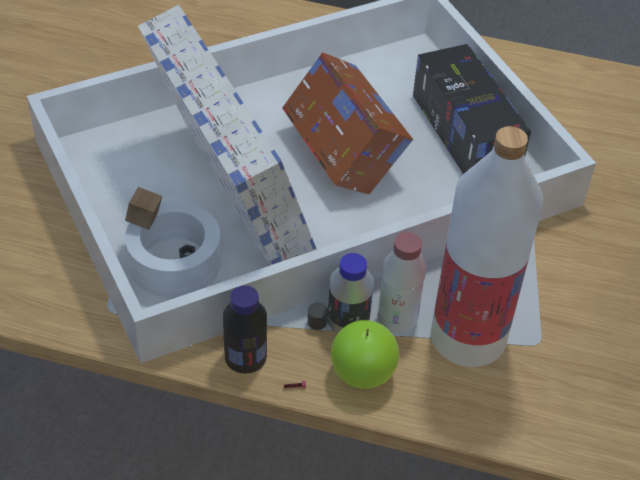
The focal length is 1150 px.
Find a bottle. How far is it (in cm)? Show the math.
Location: (486, 253)
Edges: (447, 238), (529, 254)
Size in pixels = √((529 - 447)² + (254 - 238)²) = 84 px
Physical size ≈ 8.4 cm
Distance from the camera = focal length × physical size / size in pixels = 1150 × 8.4 / 84 = 115.0 cm
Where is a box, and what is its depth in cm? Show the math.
Location: (346, 124)
Edges: (306, 75), (384, 175)
Size in pixels = √((384 - 306)² + (175 - 75)²) = 127 px
Physical size ≈ 17.0 cm
Distance from the camera = focal length × physical size / size in pixels = 1150 × 17.0 / 127 = 153.9 cm
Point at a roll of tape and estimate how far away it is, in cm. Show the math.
Location: (175, 270)
Edges: (126, 249), (220, 249)
Size in pixels = 220 - 126 = 94 px
Physical size ≈ 10.8 cm
Distance from the camera = focal length × physical size / size in pixels = 1150 × 10.8 / 94 = 132.1 cm
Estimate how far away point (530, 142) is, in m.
1.52
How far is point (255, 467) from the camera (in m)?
1.98
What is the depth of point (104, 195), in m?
1.45
